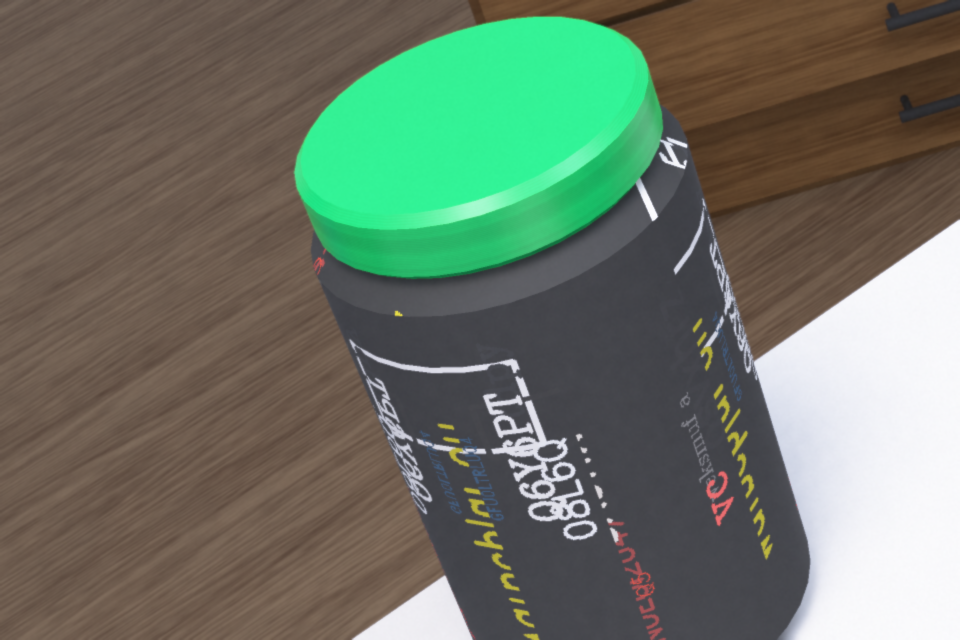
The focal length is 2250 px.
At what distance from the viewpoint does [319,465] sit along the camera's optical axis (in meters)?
2.011

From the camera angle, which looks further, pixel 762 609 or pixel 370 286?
pixel 762 609

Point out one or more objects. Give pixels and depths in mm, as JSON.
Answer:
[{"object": "jar", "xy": [554, 339], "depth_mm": 422}]

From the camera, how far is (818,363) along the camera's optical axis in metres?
0.563

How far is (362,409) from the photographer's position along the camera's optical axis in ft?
6.758

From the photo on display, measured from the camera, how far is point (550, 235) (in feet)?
1.359

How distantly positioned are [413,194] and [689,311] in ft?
0.198

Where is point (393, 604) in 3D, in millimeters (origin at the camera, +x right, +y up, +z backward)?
(-70, -231, -1827)

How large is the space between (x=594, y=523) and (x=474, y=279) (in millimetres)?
60

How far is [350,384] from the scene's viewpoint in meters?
2.098

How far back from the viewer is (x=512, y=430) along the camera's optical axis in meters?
0.434

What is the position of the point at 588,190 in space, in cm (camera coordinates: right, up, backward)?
(2.0, 2.4, -41.4)

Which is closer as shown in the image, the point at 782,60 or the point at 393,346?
the point at 393,346

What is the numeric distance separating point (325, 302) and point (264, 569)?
38.7 cm

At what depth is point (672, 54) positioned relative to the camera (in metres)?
1.938

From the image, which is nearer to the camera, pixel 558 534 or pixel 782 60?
pixel 558 534

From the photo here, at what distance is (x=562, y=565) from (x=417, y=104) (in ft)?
0.318

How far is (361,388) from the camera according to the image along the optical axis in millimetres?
2087
